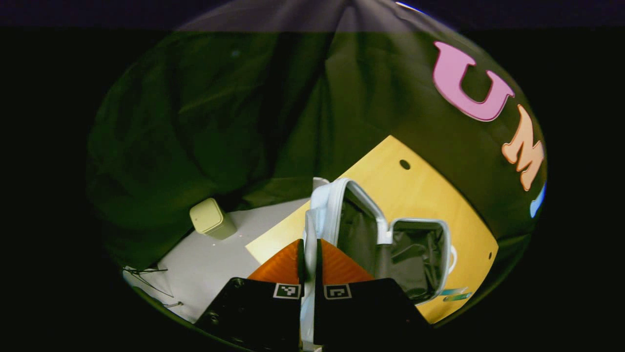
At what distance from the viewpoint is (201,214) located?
25.06 inches

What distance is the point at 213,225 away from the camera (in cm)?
62.6

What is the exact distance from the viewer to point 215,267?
0.74m

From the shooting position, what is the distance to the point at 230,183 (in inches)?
26.57

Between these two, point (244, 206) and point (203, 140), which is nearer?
point (203, 140)

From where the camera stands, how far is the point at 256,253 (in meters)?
0.29

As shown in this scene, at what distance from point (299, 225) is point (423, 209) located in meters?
0.39

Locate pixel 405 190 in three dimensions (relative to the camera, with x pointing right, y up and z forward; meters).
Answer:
(0.294, -0.042, 0.437)

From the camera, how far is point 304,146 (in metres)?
0.90

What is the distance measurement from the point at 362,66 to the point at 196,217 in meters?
1.13

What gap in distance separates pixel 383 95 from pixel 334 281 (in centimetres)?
72.0

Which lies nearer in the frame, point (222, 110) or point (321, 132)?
point (222, 110)

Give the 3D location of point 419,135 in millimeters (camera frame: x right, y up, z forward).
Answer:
(452, 210, 526)

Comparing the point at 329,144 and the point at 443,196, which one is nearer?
the point at 443,196

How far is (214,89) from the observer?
12.31 inches

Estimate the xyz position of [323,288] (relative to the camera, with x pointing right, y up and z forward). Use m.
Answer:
(0.006, -0.066, 0.063)

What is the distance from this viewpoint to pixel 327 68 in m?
0.56

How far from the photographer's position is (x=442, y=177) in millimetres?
488

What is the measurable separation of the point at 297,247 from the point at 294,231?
222mm

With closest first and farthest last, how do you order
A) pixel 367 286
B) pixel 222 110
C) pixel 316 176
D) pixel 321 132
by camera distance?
pixel 367 286 < pixel 222 110 < pixel 321 132 < pixel 316 176

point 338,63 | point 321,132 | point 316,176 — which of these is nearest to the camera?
point 338,63

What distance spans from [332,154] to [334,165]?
0.09 m

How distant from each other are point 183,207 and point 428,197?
106.8cm
